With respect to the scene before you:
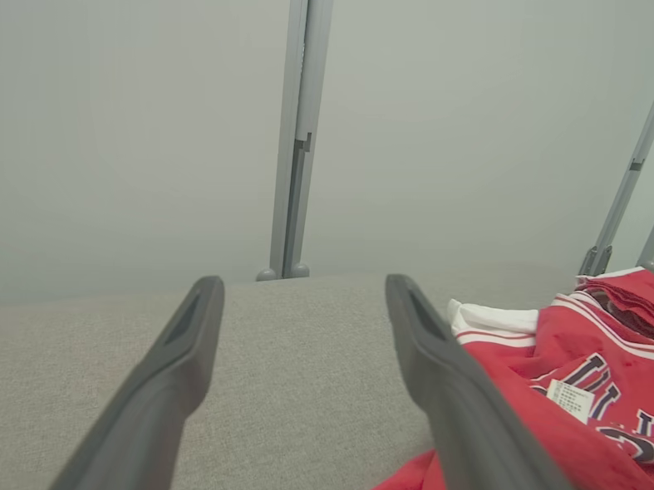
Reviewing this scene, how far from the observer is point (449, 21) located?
745 millimetres

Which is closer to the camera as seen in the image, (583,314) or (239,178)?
(583,314)

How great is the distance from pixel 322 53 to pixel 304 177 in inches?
8.49

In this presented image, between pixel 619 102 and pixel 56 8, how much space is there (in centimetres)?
118.1

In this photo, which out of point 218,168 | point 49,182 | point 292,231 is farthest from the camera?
point 292,231

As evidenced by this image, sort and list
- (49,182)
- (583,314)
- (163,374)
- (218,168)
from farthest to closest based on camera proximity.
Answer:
(218,168), (49,182), (583,314), (163,374)

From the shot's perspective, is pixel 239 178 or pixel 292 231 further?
pixel 292 231

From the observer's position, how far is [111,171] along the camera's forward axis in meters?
0.604

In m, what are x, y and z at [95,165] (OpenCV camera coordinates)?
(-0.344, -0.117, 0.591)

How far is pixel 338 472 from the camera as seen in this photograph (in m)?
0.246

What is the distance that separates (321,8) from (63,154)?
45.5 centimetres

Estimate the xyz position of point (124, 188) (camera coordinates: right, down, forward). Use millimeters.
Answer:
(-314, -87, 621)

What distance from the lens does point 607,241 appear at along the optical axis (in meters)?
1.212

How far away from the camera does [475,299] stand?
494mm

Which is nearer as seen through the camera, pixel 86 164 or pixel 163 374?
pixel 163 374

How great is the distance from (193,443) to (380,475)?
113 millimetres

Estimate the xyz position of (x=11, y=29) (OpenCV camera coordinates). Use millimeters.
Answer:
(-400, -273, 483)

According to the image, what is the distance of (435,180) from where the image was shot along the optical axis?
2.896 feet

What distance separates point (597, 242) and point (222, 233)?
3.527 feet

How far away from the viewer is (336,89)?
71.7 centimetres

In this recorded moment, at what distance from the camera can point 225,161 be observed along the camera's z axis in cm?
67.5

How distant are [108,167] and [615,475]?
2.158ft

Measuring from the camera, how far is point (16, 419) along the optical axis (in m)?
0.247
